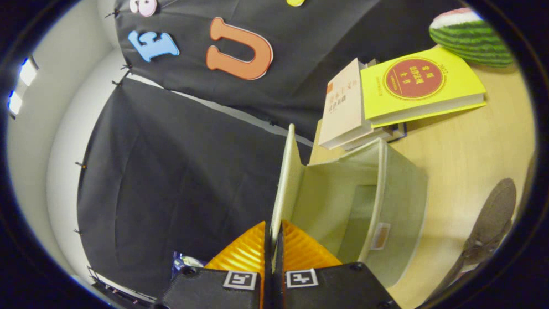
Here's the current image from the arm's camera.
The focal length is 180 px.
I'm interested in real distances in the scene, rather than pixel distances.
(1) What distance separates pixel (341,49) from pixel (307,263)?
Solution: 25.5 inches
(2) How far into the scene is the storage box, counting from the camera?
Solution: 7.2 inches
(3) i need the depth for pixel (188,241)
Solution: 33.8 inches
